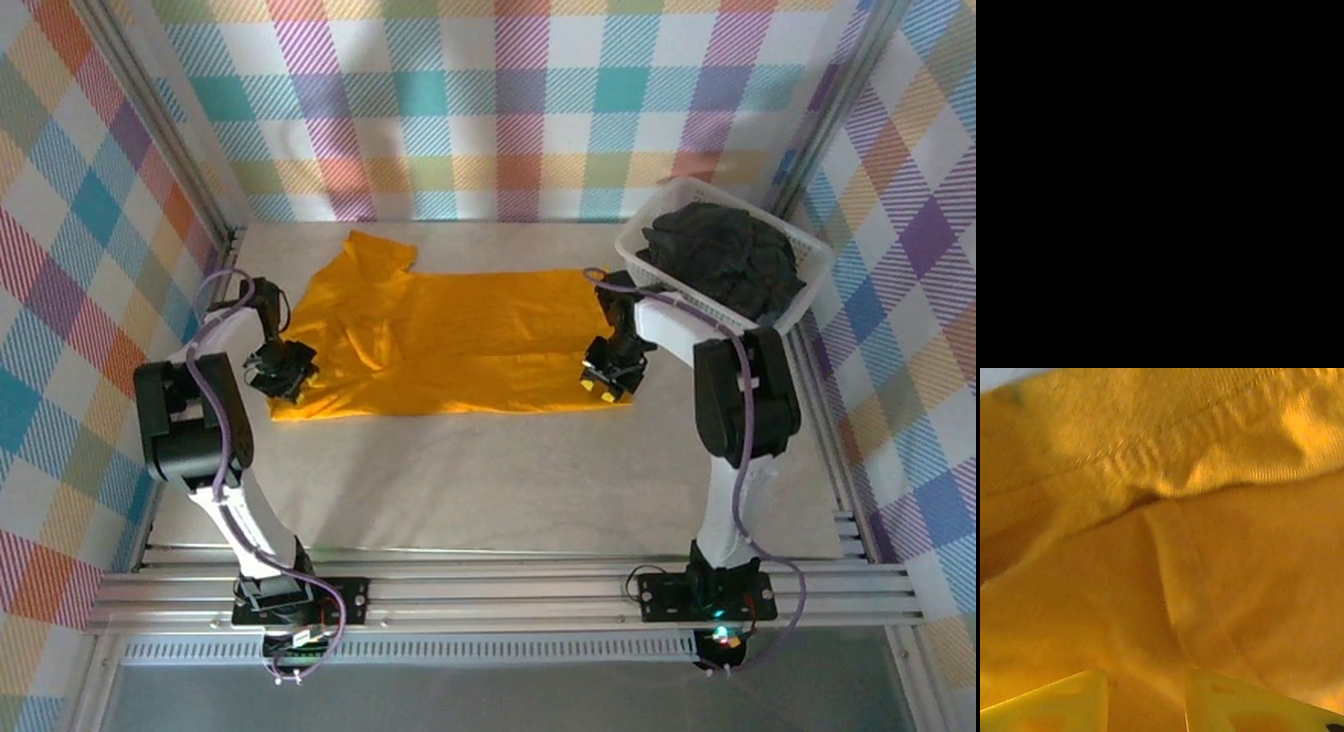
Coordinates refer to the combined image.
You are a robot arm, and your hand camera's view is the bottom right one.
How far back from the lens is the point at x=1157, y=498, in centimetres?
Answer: 9.4 centimetres.
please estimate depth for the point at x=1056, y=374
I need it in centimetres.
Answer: 7.8 centimetres.
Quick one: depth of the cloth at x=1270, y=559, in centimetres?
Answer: 10.8 centimetres.
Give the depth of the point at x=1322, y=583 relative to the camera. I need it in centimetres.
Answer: 11.5 centimetres.
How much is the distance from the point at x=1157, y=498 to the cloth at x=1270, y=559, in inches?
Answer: 1.5 inches.
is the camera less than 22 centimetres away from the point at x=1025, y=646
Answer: Yes.
